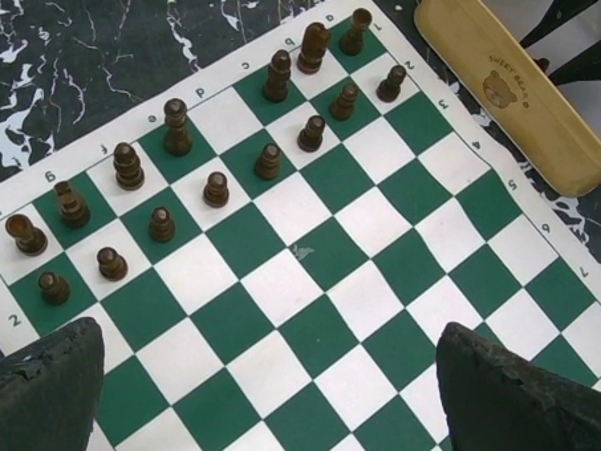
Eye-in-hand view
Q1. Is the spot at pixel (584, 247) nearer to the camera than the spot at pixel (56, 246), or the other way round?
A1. The spot at pixel (56, 246)

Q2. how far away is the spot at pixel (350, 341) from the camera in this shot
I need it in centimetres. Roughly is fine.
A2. 34cm

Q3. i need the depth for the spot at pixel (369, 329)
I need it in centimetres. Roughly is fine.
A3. 35cm

